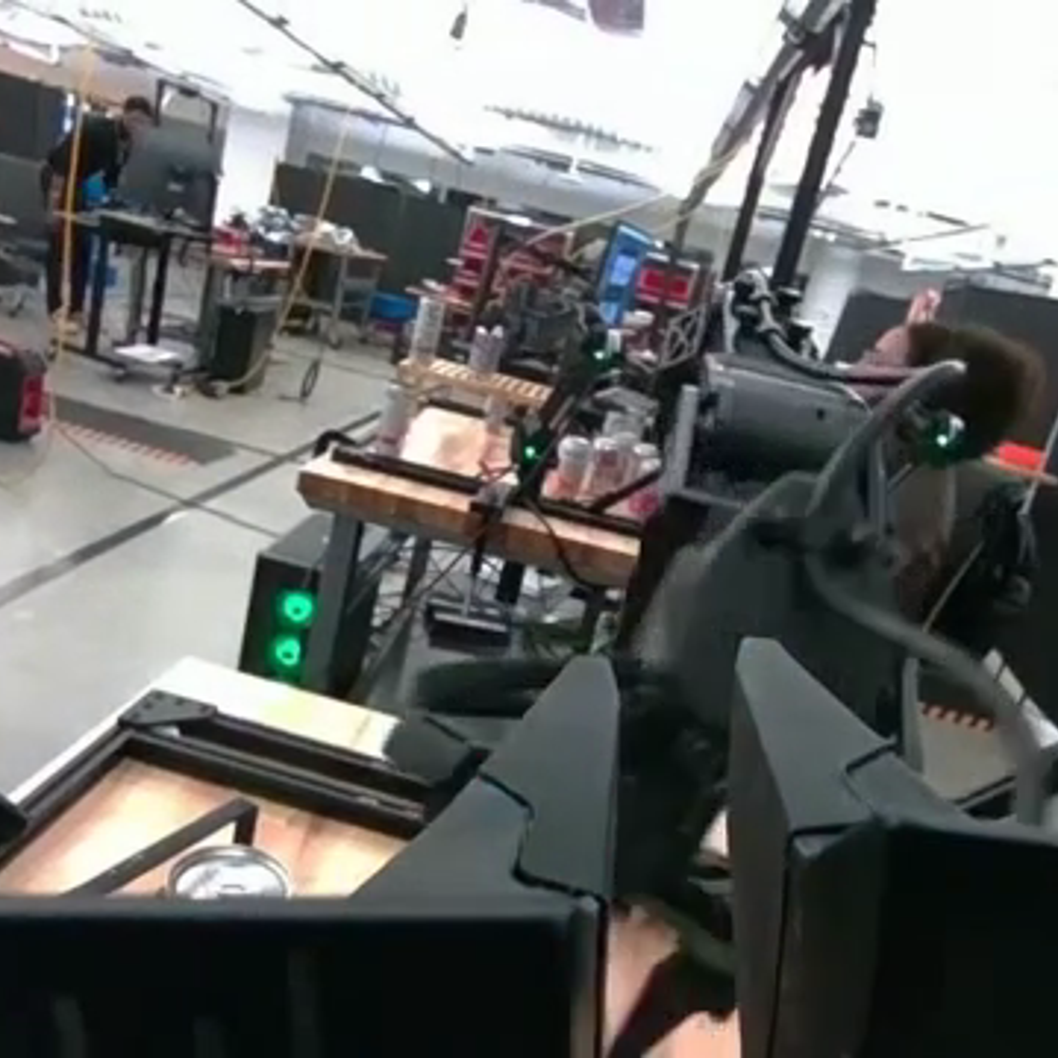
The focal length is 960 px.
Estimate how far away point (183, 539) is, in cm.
363.4
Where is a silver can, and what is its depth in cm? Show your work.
Pixel: (218, 871)
Endpoints: (171, 871), (286, 871)
Size in pixels = 286 − 171 = 115 px
Physical size ≈ 4.7 cm
Distance from the camera = focal length × physical size ÷ size in pixels = 960 × 4.7 ÷ 115 = 39.2 cm
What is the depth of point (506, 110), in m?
5.080
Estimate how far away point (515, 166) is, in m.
5.246
